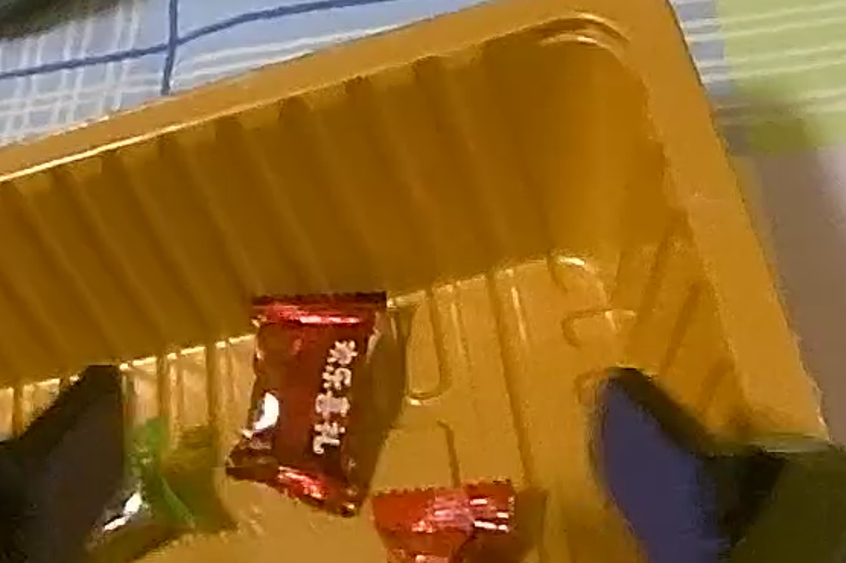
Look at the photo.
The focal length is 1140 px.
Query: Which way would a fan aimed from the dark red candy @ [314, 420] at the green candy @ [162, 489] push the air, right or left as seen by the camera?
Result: left
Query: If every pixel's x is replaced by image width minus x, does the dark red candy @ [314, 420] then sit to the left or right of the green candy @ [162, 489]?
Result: left
